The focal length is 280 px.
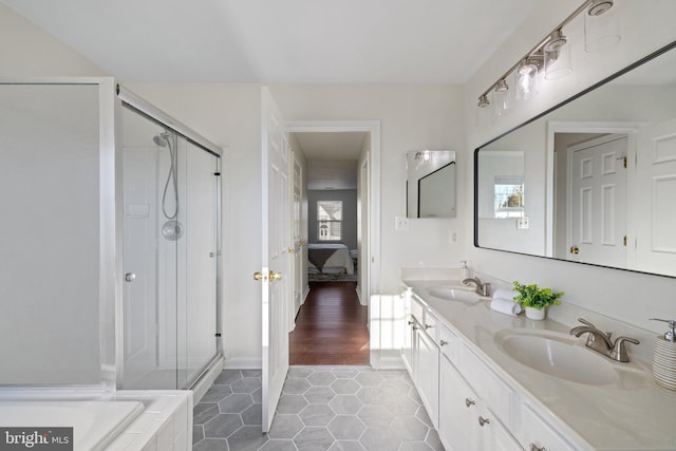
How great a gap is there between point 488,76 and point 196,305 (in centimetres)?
278

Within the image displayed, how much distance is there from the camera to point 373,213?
7.91 ft

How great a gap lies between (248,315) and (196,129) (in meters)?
1.67

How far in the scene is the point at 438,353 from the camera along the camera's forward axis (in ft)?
5.08

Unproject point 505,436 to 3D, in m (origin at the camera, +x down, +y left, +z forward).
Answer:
(0.71, -0.56, 0.94)

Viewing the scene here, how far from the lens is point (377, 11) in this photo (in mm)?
1583

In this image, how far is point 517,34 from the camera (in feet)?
5.63

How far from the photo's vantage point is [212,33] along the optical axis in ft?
5.92

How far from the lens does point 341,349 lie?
9.13 ft

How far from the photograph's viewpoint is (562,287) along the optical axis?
1372 mm

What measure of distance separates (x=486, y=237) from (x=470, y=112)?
41.0 inches

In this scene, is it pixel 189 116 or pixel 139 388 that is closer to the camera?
pixel 139 388

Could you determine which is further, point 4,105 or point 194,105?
point 194,105

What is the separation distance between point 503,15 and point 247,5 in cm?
146

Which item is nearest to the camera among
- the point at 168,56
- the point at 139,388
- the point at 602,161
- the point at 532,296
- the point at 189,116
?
the point at 602,161

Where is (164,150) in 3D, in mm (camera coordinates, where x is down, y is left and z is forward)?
(-506, 1173, 1891)

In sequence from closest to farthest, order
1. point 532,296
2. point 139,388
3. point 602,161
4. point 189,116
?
point 602,161, point 532,296, point 139,388, point 189,116

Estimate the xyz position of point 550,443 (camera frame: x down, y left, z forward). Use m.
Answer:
(0.57, -0.56, 0.74)

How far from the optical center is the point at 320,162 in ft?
17.6

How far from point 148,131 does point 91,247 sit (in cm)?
75

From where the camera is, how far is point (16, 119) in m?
1.46

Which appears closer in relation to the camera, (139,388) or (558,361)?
(558,361)

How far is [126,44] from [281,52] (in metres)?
1.06
